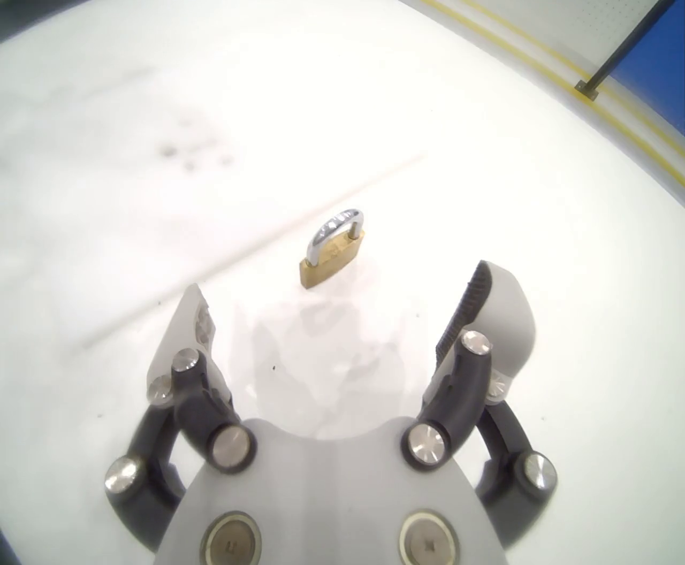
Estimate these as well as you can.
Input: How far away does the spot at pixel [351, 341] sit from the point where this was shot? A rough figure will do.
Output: About 17 cm
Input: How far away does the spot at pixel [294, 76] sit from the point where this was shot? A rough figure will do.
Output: About 25 cm
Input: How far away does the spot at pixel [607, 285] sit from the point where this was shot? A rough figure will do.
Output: About 20 cm
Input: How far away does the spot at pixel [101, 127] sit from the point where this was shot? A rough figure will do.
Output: About 21 cm
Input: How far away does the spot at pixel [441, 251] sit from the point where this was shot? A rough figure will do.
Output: About 20 cm
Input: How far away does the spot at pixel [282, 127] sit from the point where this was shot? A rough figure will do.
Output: About 23 cm
